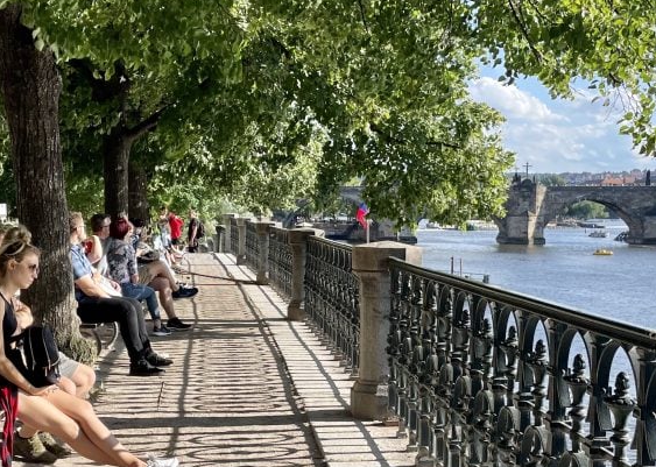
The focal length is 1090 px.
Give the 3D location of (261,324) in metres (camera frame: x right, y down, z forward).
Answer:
(-0.86, 1.18, 14.23)

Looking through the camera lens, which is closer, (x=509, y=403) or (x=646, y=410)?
(x=646, y=410)

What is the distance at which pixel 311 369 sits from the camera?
9913 mm

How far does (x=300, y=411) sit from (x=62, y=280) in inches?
82.2

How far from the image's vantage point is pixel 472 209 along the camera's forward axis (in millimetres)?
21467

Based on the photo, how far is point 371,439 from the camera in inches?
271

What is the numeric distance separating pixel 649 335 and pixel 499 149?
62.2 ft

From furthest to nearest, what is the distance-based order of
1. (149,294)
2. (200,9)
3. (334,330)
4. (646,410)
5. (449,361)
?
(149,294) → (334,330) → (200,9) → (449,361) → (646,410)

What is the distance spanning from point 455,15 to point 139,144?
11.9 meters

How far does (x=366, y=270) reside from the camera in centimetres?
729

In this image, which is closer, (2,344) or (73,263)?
(2,344)

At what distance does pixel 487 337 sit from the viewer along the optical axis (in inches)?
186

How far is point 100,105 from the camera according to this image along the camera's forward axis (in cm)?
1609

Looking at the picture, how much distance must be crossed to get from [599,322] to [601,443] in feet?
1.32

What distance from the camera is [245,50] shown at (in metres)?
13.9

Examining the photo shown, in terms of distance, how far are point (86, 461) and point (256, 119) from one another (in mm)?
8610

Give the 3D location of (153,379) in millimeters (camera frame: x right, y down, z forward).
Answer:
(-1535, 1282, 9678)

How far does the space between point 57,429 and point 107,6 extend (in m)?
5.55

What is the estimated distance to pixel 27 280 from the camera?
18.5ft

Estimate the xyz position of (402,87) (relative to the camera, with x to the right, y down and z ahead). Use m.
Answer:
(0.92, -1.80, 13.45)

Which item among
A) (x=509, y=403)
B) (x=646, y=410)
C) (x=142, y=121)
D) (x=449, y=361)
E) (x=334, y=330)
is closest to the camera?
(x=646, y=410)

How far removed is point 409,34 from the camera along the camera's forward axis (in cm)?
1052

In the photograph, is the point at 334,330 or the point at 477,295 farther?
the point at 334,330
